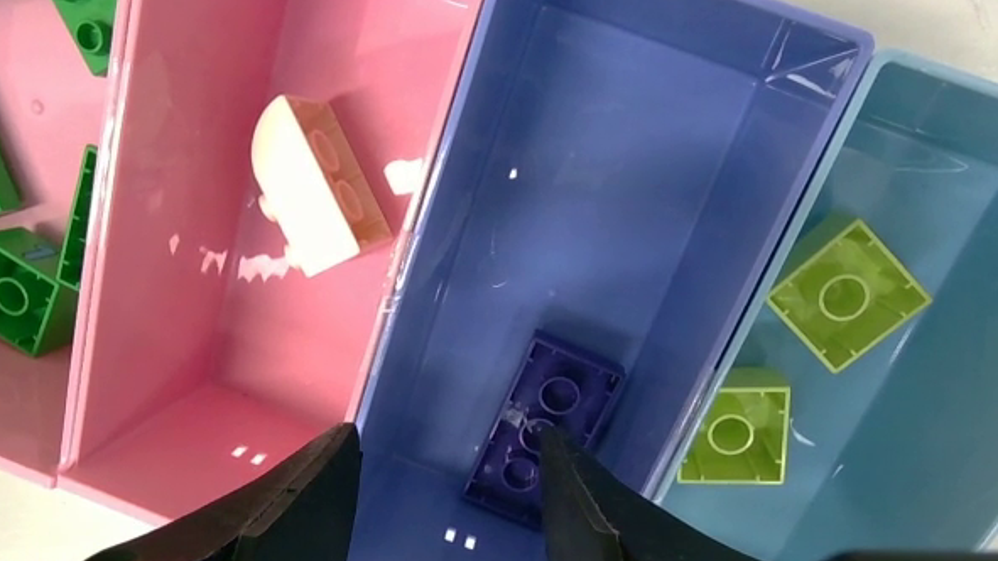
1. If the beige lego @ (320, 183) were moved to the other side of the dark blue lego @ (568, 386), which way would it travel in the picture, left or right?
right
2. To place a cup beside the beige lego @ (320, 183) on the side away from the dark blue lego @ (568, 386), should it go left or right of the beige lego @ (320, 183) in the image?
left
3. In top-left-origin pixel coordinates, would checking whether the y of the dark blue lego @ (568, 386) is below the y of the beige lego @ (320, 183) numerically return true?
no
